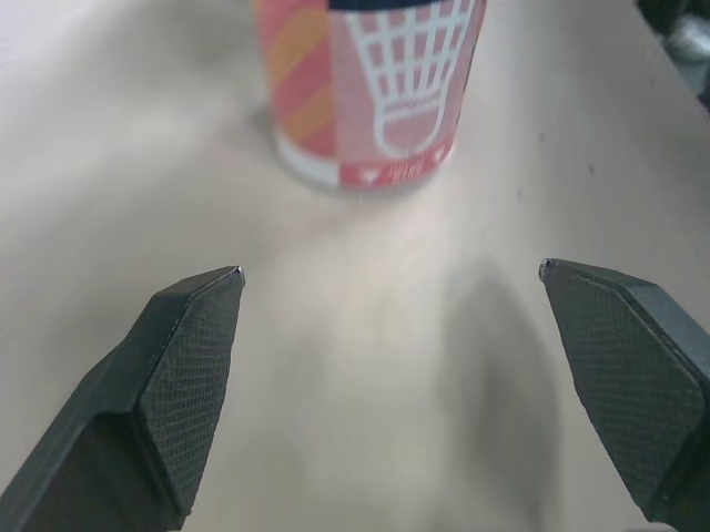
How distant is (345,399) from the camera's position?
99 millimetres

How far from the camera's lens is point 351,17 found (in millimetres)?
90

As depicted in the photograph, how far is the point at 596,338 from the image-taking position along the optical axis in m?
0.078

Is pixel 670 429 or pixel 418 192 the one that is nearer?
pixel 670 429

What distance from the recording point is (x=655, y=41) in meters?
0.173

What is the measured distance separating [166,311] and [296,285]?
4.9 cm

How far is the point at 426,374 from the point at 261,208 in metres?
0.068

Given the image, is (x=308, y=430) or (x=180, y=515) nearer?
(x=180, y=515)

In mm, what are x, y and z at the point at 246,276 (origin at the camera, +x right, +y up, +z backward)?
(-30, -3, -116)

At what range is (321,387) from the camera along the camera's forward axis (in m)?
0.100

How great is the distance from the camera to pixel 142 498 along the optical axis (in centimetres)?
6.1

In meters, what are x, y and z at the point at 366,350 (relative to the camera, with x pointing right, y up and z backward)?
(0.002, -0.021, -0.105)

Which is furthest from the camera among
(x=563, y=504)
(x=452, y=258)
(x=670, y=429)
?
(x=452, y=258)

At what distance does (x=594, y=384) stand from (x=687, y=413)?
0.80 inches

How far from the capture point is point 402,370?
10.3cm

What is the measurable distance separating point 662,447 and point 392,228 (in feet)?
0.266

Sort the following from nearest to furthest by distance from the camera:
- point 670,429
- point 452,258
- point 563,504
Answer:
point 670,429 → point 563,504 → point 452,258

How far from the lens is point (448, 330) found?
108 millimetres

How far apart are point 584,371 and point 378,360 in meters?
0.044

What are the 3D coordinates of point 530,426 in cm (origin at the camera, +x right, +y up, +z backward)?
(3.8, -3.6, -9.5)

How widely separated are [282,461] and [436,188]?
0.284 ft

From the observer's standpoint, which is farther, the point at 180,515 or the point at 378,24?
the point at 378,24

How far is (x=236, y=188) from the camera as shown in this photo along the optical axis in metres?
0.133
